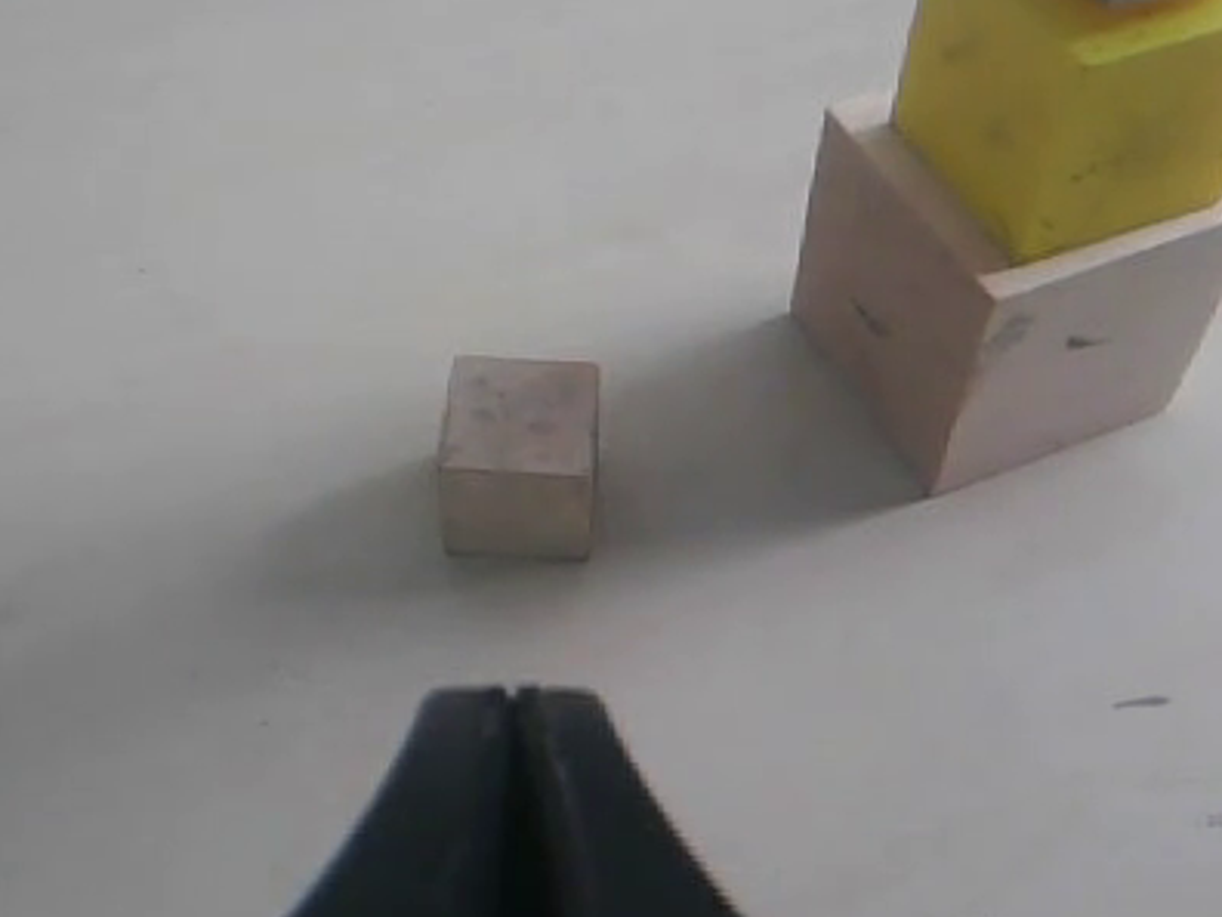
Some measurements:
Q: To approach the tower from the side away from the smallest cube seen at <519, 455>, do I come in from the right or left, in the camera view? Answer in JSON.
A: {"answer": "right"}
Q: If I drag the smallest cube seen at <519, 455> straight toward the tower, which way does it move in the image, left or right? Answer in JSON.
A: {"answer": "right"}
